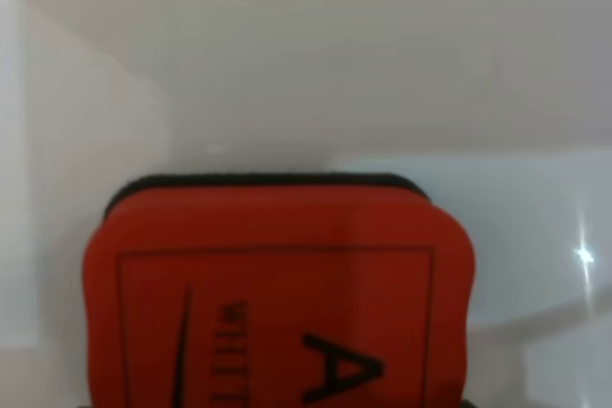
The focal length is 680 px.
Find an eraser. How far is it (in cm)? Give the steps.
Pixel: (275, 355)
Endpoints: (89, 355), (466, 355)
Size in the image = 466 - 89 = 377 px
True size: about 5.0 cm
Distance from the camera = focal length * true size / size in the image = 680 * 5.0 / 377 = 9.0 cm
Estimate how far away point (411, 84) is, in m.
0.112
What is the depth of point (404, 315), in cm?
8.9
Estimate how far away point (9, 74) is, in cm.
10.9
